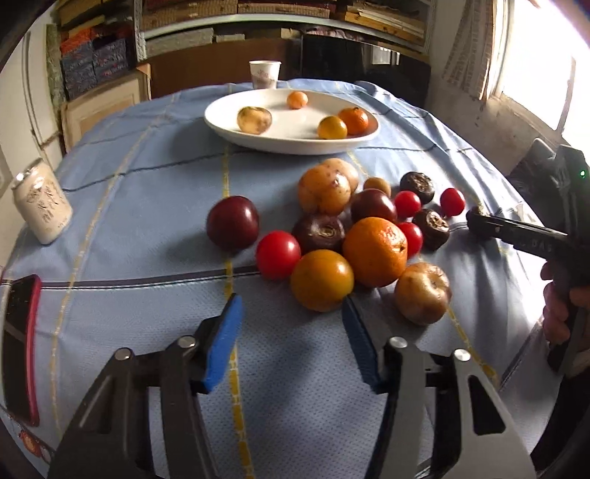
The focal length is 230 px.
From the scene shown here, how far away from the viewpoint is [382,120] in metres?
0.397

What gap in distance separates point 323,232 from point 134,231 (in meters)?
0.168

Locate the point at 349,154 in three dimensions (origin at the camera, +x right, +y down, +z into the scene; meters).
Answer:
(0.075, -0.115, 0.276)

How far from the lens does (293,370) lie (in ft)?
0.373

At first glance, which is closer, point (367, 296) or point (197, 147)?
point (367, 296)

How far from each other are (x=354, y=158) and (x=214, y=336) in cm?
26.5

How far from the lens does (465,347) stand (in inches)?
4.58

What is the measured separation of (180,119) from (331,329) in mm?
425

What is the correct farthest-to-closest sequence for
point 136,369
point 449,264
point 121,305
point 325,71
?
point 325,71 → point 449,264 → point 121,305 → point 136,369

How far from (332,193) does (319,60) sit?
1.282 meters

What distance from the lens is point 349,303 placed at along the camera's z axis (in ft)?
0.343

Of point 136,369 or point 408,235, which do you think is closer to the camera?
point 136,369

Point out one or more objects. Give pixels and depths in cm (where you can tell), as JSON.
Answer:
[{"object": "brown fruit", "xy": [423, 293], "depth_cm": 12.0}, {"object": "can", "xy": [42, 203]}, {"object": "phone", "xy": [20, 346]}, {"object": "yellow-orange fruit", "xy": [322, 280], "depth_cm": 12.2}, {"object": "tomato", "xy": [277, 254], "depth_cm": 14.1}, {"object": "paper cup", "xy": [264, 74], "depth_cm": 40.8}]

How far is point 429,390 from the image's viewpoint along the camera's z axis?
9.6cm

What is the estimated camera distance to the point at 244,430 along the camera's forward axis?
0.288ft

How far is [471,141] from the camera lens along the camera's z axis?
3.515ft

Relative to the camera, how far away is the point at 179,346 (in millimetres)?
70

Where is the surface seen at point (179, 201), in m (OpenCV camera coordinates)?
(-0.110, -0.041, 0.200)
